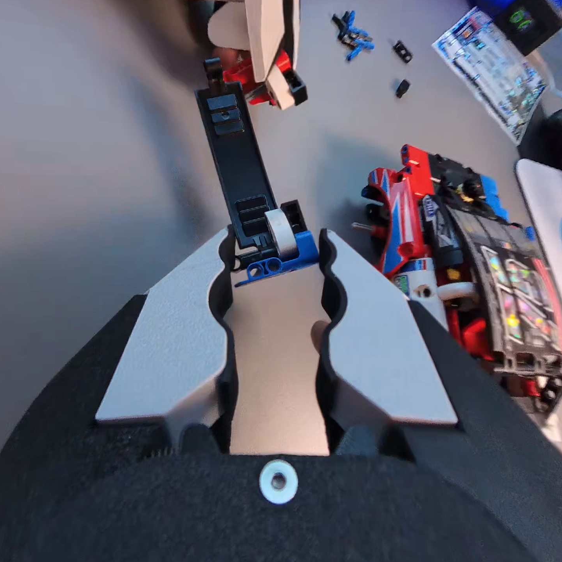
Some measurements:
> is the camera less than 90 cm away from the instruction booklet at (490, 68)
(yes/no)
Yes
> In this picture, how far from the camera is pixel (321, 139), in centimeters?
It's about 23.5 cm away.
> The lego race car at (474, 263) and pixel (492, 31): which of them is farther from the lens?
Farther: pixel (492, 31)
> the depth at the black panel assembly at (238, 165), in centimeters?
It's 15.6 cm away.
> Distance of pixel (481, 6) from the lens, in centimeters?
Close to 45.6 cm.
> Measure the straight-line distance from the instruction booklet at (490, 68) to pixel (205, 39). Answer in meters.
They're about 0.395 m apart.
